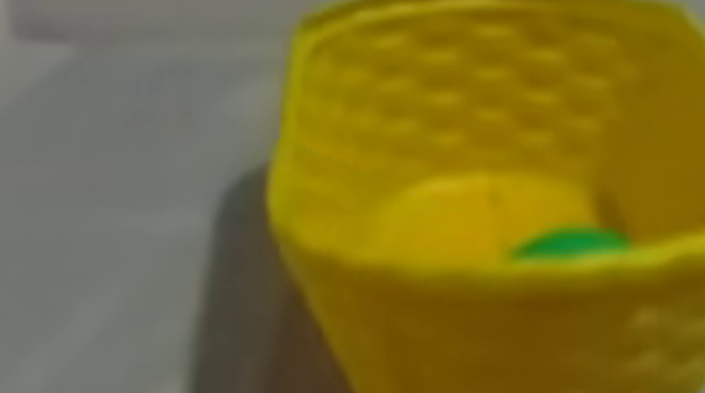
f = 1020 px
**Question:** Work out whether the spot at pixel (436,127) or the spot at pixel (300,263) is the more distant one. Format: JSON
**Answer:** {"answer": "spot at pixel (436,127)"}

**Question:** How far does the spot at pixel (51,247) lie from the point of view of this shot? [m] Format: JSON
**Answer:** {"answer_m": 0.531}

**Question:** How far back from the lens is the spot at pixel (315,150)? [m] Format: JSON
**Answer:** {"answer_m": 0.457}

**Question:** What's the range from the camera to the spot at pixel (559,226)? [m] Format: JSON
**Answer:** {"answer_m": 0.514}

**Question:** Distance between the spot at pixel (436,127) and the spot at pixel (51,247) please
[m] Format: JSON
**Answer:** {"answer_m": 0.215}

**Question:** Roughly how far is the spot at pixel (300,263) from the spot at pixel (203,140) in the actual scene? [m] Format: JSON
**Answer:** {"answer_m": 0.293}

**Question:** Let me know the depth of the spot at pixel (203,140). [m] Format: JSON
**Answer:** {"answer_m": 0.612}

